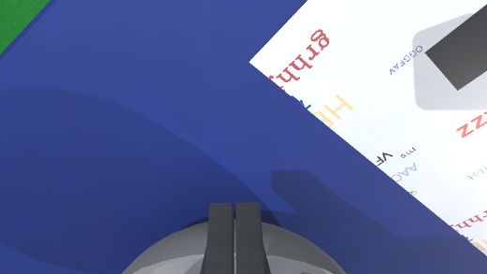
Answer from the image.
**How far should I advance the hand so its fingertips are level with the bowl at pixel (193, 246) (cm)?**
about 1.4 cm

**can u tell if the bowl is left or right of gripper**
left

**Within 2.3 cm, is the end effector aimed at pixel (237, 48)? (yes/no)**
no

